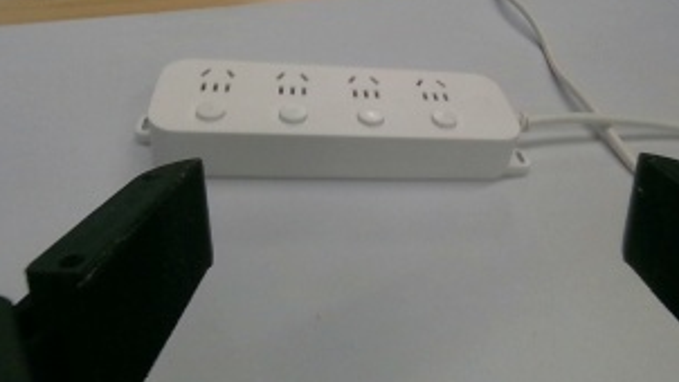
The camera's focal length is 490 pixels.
Actual length of the power strip seen at (331, 120), please.

It measures roughly 7.8 in.

